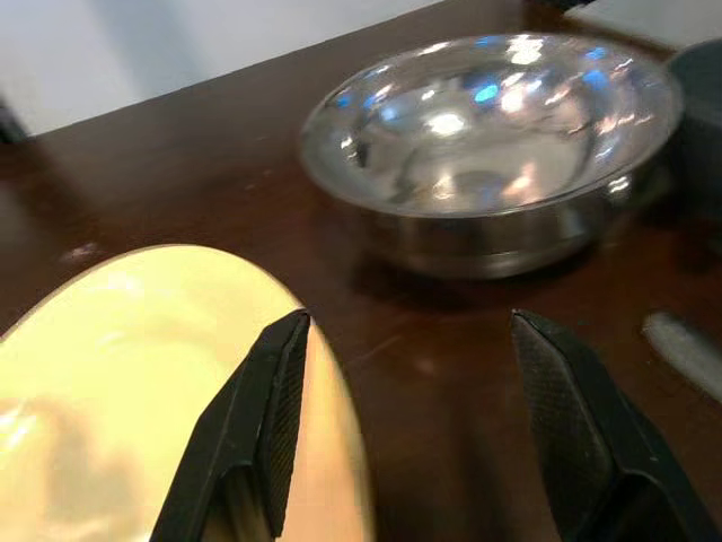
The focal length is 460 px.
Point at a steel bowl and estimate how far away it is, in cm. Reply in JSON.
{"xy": [496, 136], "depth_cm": 23.1}
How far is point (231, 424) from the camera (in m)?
0.071
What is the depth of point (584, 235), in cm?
17.4
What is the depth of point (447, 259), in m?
0.180
